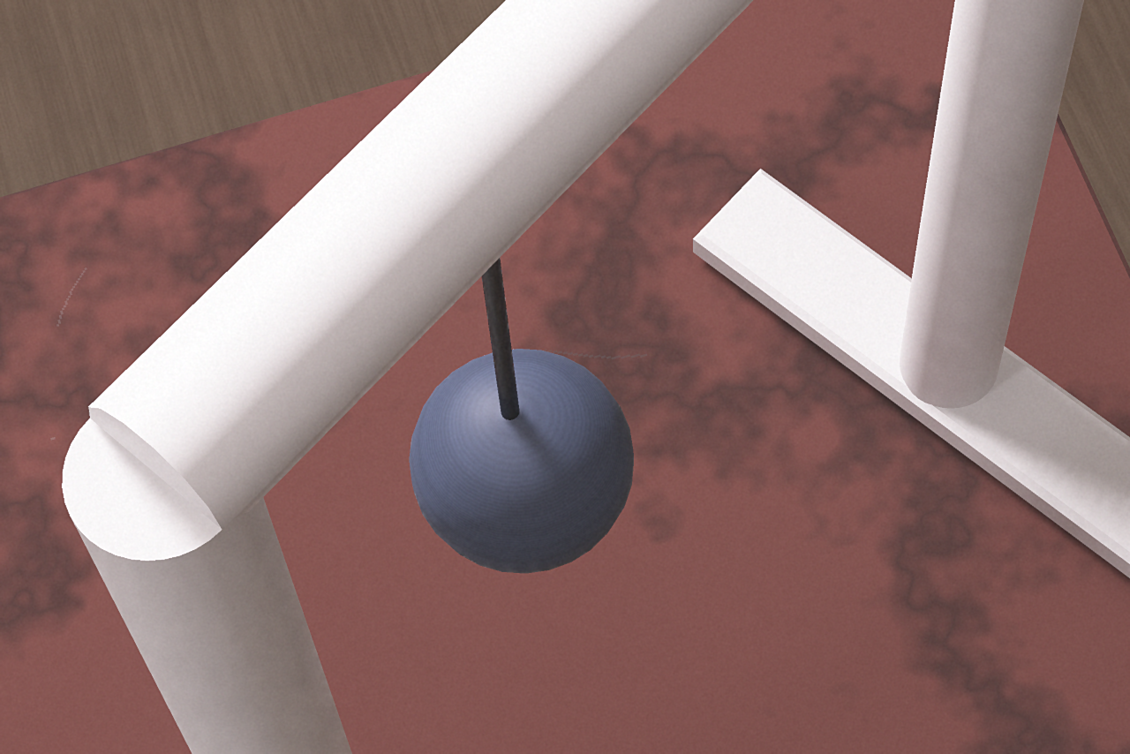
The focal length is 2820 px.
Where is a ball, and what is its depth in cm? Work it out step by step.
Position in the image: (523, 463)
Edge pixels: (412, 478), (631, 443)
Size in pixels = sqrt((631 - 412)^2 + (478 - 443)^2) = 222 px
Actual size: about 4.2 cm
Depth = focal length * actual size / size in pixels = 2820 * 4.2 / 222 = 53.4 cm
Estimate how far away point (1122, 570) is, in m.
0.763
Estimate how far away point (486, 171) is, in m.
0.420
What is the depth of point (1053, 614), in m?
0.764
